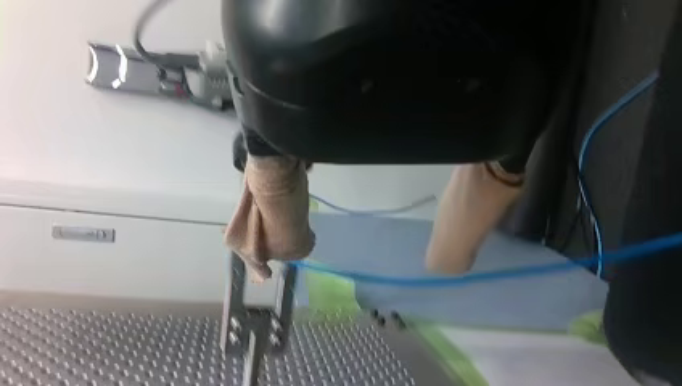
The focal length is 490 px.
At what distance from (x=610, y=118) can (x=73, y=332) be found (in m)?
1.041

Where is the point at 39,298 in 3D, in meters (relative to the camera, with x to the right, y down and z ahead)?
(-0.352, 0.103, 0.561)

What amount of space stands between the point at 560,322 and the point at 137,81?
3.488ft

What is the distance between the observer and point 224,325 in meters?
0.235

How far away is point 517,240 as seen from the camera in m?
1.181

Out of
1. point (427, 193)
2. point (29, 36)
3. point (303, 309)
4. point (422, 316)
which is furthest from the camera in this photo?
point (427, 193)

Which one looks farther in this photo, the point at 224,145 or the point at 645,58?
the point at 224,145

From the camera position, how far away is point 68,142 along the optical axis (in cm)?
120.0

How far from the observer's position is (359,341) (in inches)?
21.96

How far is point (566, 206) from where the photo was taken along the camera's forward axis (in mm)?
1134

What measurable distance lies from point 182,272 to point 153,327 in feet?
1.761

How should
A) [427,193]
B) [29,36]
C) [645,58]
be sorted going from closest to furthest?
[645,58]
[29,36]
[427,193]

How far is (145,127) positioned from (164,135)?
49 millimetres

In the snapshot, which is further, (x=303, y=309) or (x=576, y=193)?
(x=576, y=193)

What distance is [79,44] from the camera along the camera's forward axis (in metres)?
1.167

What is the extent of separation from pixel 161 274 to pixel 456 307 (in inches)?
24.31

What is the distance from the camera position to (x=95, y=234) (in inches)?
39.28

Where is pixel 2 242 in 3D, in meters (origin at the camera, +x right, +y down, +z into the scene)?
(-0.673, 0.066, 0.956)

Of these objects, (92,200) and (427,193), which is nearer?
(92,200)

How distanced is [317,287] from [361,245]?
28.5cm

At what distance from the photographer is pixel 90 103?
119.6cm

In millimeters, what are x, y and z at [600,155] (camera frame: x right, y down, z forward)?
(543, -113, 1049)

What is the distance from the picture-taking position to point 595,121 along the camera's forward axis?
1071mm
